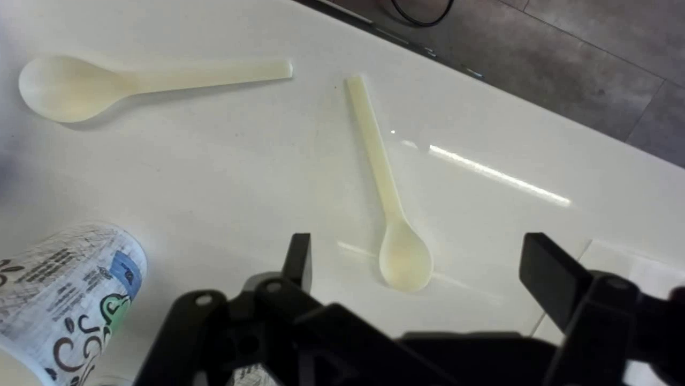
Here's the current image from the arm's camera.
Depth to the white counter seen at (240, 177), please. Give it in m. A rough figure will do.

The depth is 0.25 m.

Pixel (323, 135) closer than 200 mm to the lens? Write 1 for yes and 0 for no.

0

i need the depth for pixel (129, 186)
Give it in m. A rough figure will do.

0.25 m from the camera.

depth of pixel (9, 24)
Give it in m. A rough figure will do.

Maybe 0.22 m.

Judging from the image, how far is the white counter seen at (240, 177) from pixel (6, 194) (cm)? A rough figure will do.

Roughly 15 cm in a straight line.

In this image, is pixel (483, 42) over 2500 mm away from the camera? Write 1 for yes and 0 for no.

0

